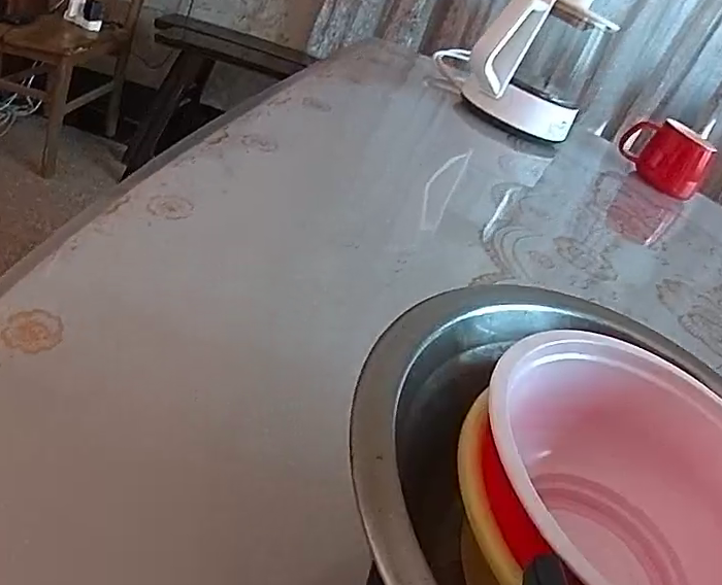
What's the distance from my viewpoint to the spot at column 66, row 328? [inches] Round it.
9
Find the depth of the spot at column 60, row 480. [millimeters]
184
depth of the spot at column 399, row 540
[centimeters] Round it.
11
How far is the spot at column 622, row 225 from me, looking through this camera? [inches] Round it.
23
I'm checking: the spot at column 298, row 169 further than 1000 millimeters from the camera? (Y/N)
N
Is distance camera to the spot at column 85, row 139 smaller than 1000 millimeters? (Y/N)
N
